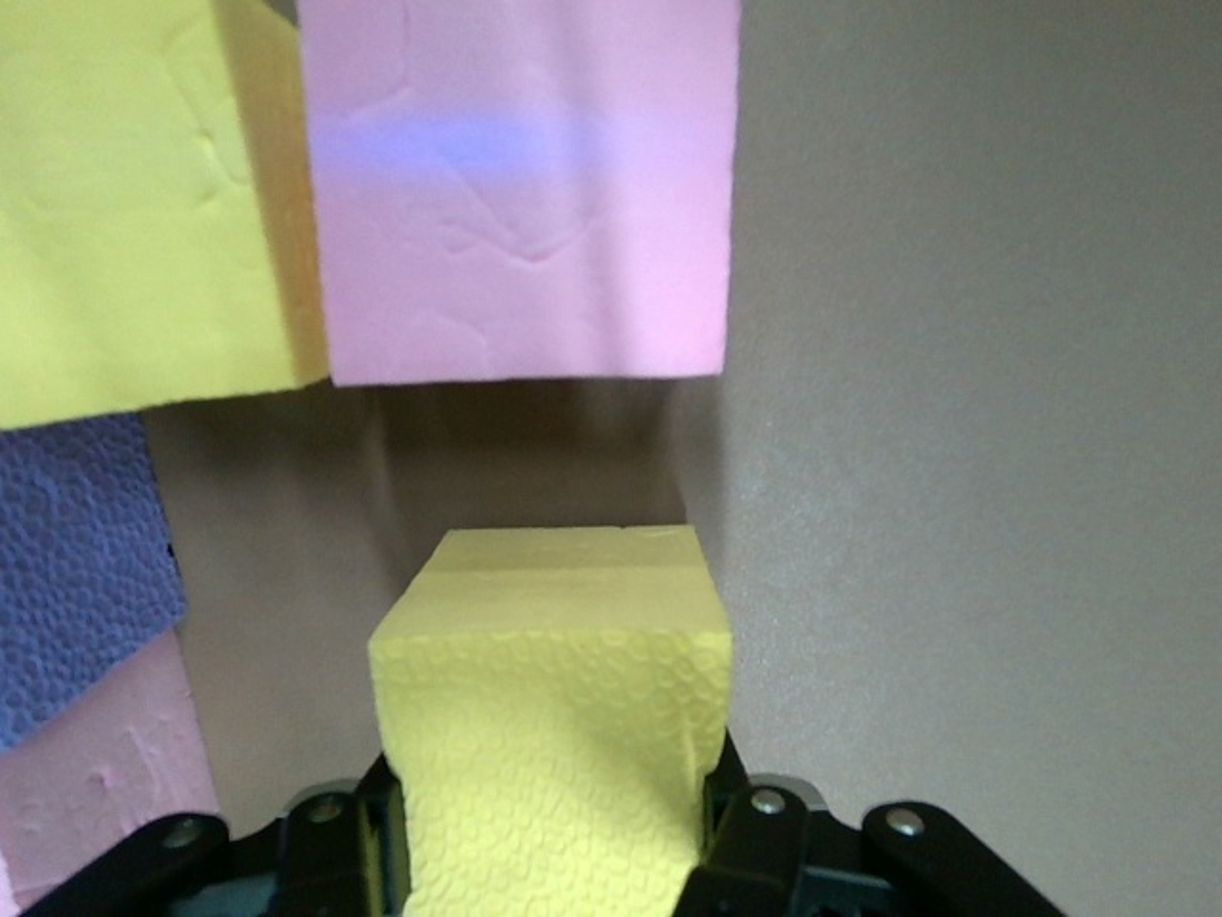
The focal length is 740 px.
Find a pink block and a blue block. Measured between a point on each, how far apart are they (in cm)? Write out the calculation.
Pink block: at (524, 157), depth: about 10.8 cm
Blue block: at (90, 587), depth: about 15.4 cm
Gap in the image plane: about 12.0 cm
Depth gap = 15.4 - 10.8 = 4.6 cm
Distance = sqrt(gap in the image plane^2 + depth gap^2) = sqrt(12.0^2 + 4.6^2) = 12.9 cm
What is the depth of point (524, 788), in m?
0.119
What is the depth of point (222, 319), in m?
0.113
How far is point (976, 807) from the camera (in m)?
0.205
